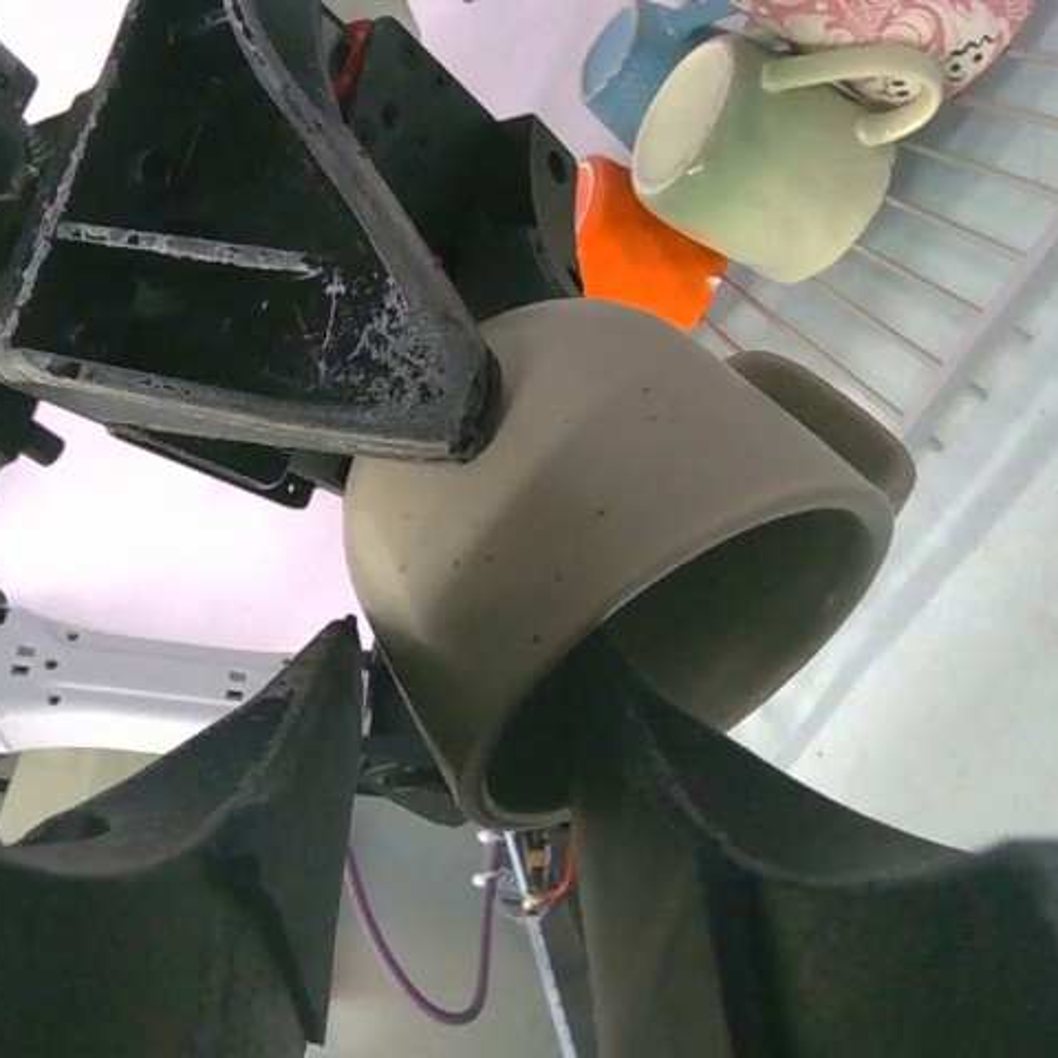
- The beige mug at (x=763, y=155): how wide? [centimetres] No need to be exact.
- It measures about 11 centimetres.
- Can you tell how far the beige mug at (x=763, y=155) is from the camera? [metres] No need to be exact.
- 0.41 metres from the camera.
